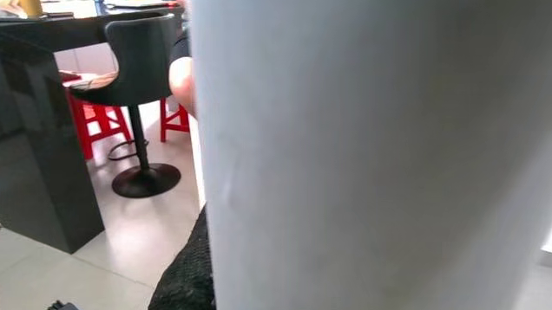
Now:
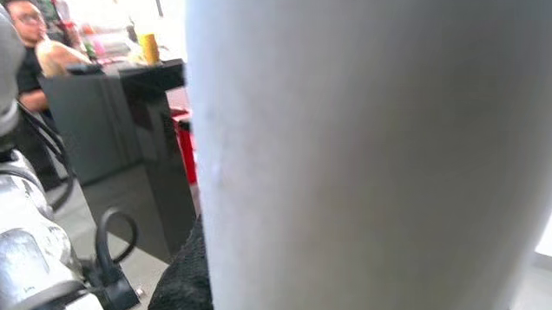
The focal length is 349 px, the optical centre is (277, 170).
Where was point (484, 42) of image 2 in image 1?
out of view
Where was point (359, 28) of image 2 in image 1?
out of view
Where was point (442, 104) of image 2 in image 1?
out of view
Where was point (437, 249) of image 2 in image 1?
out of view
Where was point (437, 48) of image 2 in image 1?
out of view
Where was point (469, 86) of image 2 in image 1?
out of view
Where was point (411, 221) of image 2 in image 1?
out of view
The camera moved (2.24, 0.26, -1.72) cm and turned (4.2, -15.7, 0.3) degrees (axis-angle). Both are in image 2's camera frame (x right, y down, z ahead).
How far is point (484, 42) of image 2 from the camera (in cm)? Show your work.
In image 1: out of view, so can't triangulate
Estimated depth: about 3.8 cm
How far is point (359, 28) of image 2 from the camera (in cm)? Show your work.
In image 1: out of view, so can't triangulate
Estimated depth: about 3.7 cm
